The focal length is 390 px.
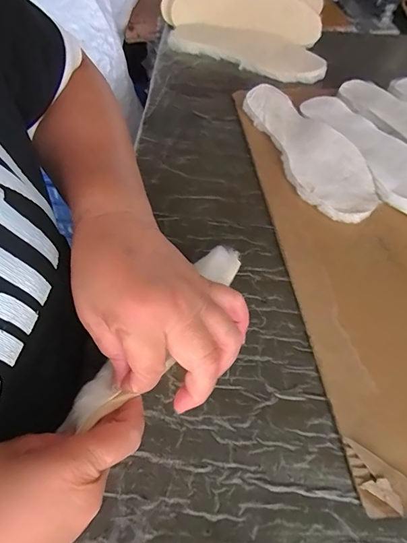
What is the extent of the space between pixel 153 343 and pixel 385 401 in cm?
22.9

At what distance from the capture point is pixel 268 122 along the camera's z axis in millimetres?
557

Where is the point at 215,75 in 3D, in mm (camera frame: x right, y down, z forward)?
(21, -347, 690)

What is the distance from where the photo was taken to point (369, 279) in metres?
0.42

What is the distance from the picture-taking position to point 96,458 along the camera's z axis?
211 mm

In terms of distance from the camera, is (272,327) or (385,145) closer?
(272,327)

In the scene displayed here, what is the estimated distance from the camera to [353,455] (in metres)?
0.31

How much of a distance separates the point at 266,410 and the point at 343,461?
7.2 cm

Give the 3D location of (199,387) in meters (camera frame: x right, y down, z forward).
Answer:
(-0.002, 0.072, 0.243)

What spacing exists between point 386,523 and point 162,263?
253 millimetres

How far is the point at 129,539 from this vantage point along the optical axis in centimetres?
27.5

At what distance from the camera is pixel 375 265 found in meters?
0.44

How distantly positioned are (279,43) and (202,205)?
0.43 metres

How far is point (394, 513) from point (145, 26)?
0.98 metres

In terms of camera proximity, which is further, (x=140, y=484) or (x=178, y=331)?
(x=140, y=484)

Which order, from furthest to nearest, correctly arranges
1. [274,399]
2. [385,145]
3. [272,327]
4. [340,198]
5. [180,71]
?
[180,71] → [385,145] → [340,198] → [272,327] → [274,399]

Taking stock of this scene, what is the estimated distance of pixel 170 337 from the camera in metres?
0.24

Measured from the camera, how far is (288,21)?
722 mm

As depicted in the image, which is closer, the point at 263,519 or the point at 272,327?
the point at 263,519

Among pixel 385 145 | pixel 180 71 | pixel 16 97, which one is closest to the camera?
pixel 16 97

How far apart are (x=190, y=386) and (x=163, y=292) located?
2.50 inches

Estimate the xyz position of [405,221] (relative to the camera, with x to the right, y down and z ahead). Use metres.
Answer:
(0.246, -0.060, 0.474)

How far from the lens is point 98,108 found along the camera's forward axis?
33.0 cm
